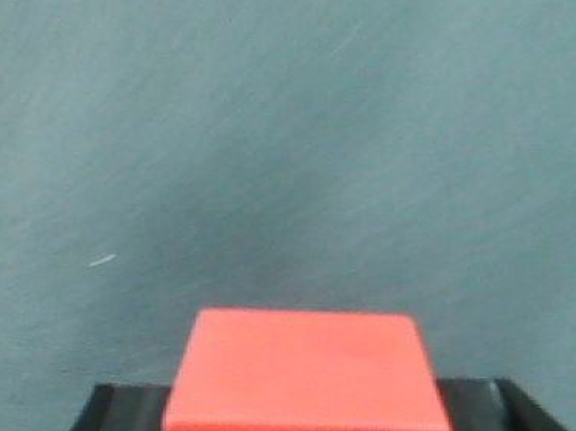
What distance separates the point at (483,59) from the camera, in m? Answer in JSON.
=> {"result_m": 0.259}
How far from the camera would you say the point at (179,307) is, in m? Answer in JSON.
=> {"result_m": 0.234}
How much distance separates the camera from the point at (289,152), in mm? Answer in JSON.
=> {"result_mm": 248}
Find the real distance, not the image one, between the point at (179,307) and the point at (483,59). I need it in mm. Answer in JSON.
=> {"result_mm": 130}
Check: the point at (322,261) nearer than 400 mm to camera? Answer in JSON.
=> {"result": true}
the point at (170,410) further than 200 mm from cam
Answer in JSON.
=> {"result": false}
